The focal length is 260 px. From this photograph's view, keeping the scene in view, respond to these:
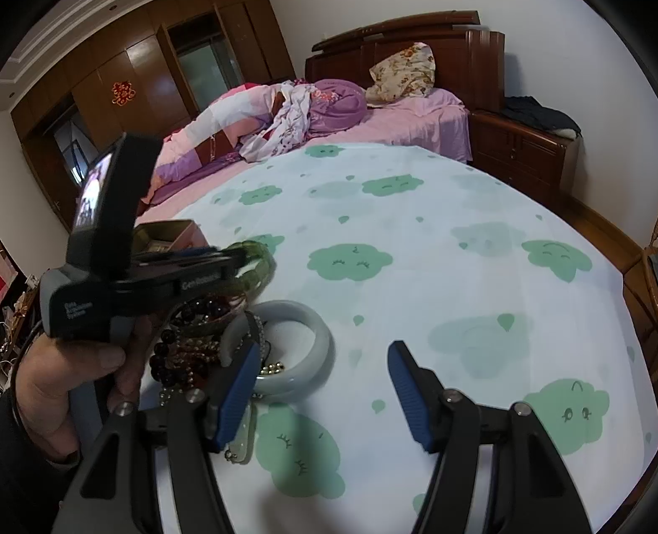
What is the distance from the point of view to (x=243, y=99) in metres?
0.888

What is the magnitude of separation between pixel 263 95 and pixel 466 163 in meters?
1.006

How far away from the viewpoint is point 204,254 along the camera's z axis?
18.2cm

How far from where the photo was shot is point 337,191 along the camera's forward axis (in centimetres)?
29.1

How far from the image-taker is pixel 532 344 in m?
0.110

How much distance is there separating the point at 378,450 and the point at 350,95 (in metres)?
1.205

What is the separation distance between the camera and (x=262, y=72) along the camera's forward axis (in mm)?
2382

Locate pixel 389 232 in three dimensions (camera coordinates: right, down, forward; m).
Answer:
(0.053, -0.030, 0.218)

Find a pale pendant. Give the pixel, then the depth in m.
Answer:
(244, 439), 0.120 m

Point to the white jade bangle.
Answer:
(312, 355)

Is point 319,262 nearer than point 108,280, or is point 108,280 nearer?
point 108,280

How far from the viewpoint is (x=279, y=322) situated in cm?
18.2

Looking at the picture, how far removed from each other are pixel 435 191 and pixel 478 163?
113.2 cm

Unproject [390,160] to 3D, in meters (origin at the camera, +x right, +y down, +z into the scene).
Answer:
(0.081, -0.140, 0.311)

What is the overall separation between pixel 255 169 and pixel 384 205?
0.881ft

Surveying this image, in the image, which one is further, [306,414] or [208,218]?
[208,218]

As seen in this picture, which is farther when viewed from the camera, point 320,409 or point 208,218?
point 208,218

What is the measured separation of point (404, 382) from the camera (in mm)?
87

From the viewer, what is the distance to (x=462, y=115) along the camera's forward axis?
3.101 feet
